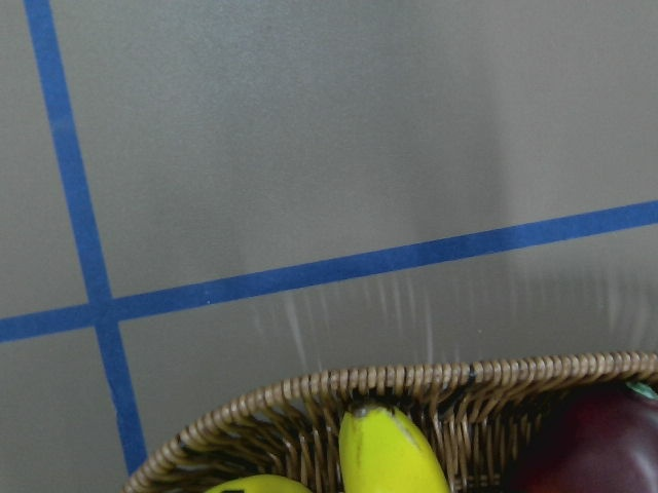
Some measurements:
please estimate depth for the surface at (451, 297)
Answer: around 8.0 in
So how far away from us is the surface at (341, 168) in this picture?
Answer: around 7.7 in
If I'm looking through this camera, how far away is the surface at (501, 68)?
Answer: around 7.6 in
What's the depth of the surface at (113, 393) in this frame?
Answer: around 8.0 in
